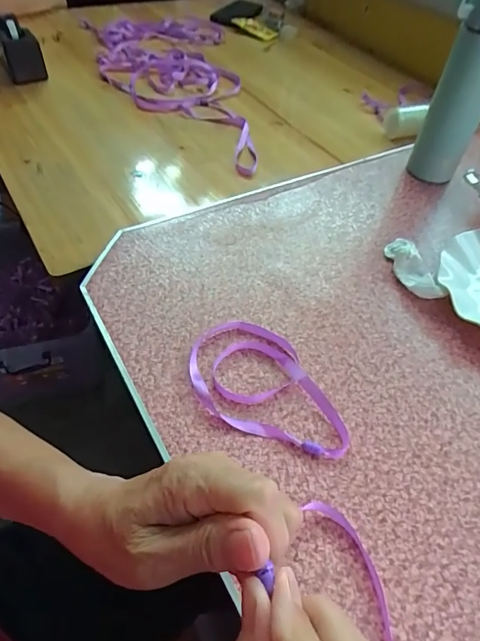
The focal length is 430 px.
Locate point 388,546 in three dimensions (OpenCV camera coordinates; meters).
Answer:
(0.105, 0.160, 0.305)

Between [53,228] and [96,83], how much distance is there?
1.421ft

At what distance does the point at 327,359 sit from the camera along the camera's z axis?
40.5 centimetres

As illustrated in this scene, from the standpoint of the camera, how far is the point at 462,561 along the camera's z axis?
302mm

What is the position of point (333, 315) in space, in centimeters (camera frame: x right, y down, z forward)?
(9.6, -0.5, 44.0)

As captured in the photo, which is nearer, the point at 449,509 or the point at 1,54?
the point at 449,509

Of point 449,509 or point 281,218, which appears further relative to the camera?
point 281,218

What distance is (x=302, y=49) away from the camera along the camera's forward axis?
3.092 feet

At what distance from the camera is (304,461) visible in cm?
34.2

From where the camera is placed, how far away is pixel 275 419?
1.190 ft

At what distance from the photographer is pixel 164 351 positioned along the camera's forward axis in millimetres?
398

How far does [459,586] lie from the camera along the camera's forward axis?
0.960ft

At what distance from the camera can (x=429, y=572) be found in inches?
11.69

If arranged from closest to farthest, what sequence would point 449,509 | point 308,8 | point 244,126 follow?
point 449,509 < point 244,126 < point 308,8

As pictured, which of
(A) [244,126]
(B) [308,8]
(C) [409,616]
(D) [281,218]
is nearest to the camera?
(C) [409,616]

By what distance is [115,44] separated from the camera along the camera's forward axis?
926 millimetres

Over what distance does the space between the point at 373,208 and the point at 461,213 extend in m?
0.117

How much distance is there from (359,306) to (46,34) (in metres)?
0.958

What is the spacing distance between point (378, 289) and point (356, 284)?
24 millimetres

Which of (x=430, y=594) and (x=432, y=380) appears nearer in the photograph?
(x=430, y=594)

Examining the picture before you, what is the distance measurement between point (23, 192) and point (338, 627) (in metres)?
0.605

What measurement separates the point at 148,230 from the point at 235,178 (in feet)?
0.613

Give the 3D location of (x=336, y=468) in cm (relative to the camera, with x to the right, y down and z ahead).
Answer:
(7.6, 11.6, 33.9)
